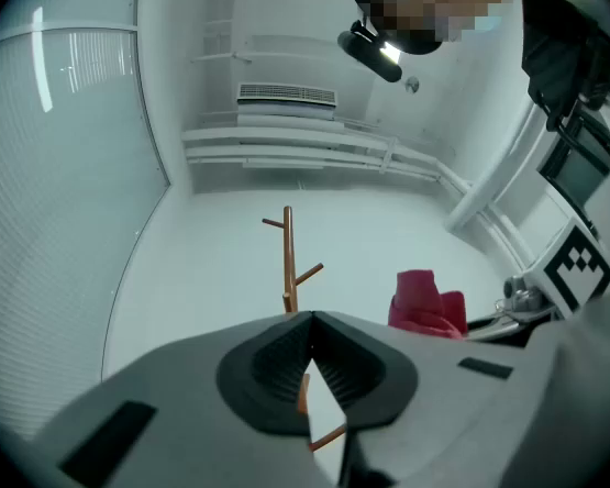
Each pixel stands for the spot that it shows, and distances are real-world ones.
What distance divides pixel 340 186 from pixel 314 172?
1.058 ft

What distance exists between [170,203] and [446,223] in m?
2.390

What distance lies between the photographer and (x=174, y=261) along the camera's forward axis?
89.4cm

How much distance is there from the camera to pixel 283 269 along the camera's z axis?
3.201 feet

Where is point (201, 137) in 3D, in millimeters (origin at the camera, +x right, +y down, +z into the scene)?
(-772, -776, 979)

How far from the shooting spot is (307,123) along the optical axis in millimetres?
1112

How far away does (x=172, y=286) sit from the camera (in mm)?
800

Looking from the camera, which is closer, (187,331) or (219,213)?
(187,331)

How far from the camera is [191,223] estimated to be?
1.083 meters

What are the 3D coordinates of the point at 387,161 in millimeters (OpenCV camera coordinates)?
(792, -792, 1379)

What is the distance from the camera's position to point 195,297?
79.8 centimetres

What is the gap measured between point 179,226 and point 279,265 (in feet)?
2.645

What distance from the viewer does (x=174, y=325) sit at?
27.03 inches

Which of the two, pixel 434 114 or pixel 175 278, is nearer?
pixel 175 278

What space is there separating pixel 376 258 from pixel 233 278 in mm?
917

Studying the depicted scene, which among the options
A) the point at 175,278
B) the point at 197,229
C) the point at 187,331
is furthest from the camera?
the point at 197,229

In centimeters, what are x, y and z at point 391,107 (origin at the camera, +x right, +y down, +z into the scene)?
(95.6, -149.8, 135.8)

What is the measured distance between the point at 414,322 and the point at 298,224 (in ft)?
3.604

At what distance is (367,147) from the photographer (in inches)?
51.72

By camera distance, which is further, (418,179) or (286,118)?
(418,179)

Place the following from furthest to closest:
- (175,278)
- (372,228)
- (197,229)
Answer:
(372,228) > (197,229) > (175,278)

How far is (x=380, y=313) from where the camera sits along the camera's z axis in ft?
2.812

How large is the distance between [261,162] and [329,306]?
3.850 feet
